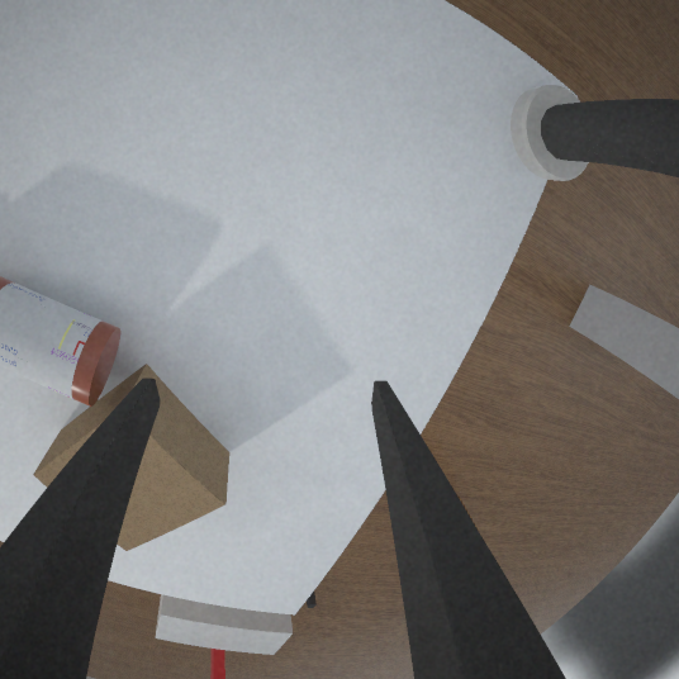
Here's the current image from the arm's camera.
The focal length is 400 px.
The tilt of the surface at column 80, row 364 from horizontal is 25°.
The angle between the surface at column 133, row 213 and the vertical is 90°.
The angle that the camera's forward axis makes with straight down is 26°.
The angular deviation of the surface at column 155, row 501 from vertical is 90°.
